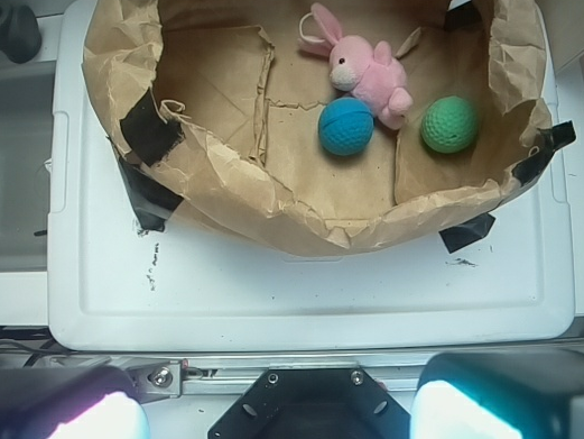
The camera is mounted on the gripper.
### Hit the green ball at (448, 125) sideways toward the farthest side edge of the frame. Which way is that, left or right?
left

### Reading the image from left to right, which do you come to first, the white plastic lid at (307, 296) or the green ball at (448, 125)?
the white plastic lid

